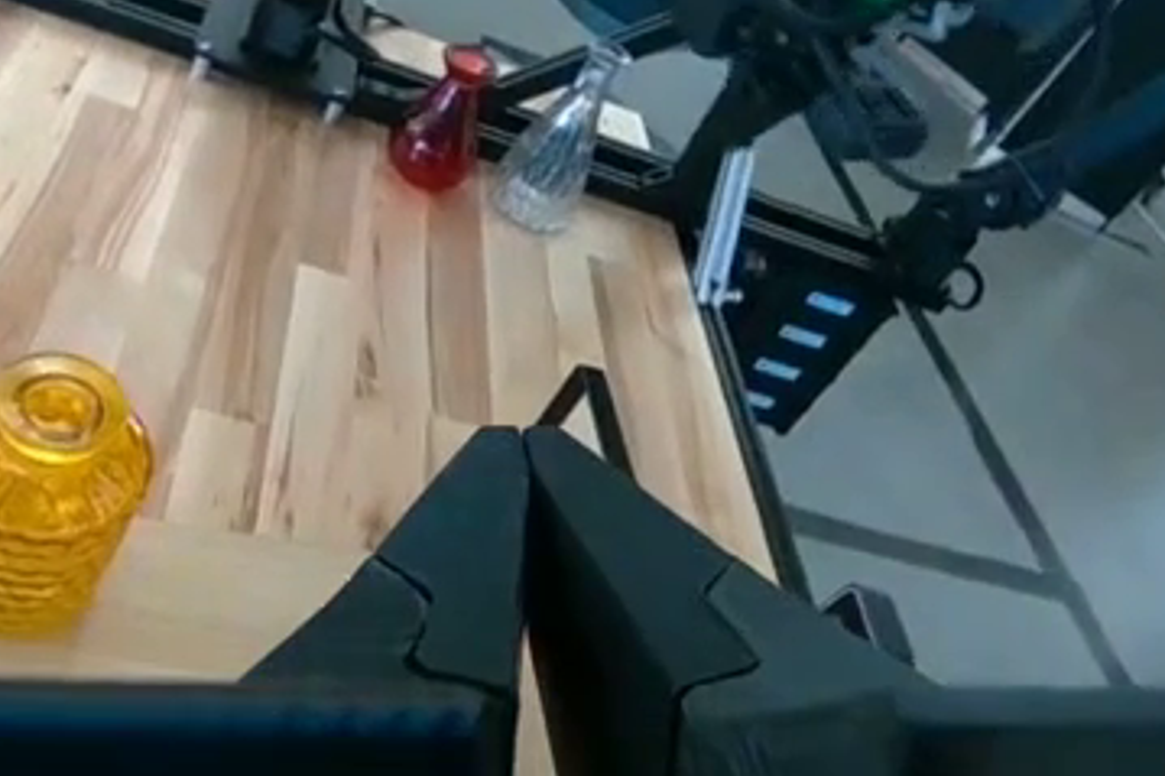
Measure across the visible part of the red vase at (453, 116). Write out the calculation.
True size ≈ 11.1 cm
Opposite edges: (409, 183), (492, 59)
Apparent size = √((492 - 409)² + (183 - 59)²) = 149 px
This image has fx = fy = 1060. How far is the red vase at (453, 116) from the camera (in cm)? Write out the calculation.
Distance = focal length · true size / apparent size = 1060 · 11.1 / 149 = 79.0 cm
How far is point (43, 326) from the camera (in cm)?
56.2
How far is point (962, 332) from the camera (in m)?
2.93
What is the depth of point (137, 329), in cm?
58.8
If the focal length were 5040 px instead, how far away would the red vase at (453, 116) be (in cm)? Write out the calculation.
Distance = focal length · true size / apparent size = 5040 · 11.1 / 149 = 375.5 cm
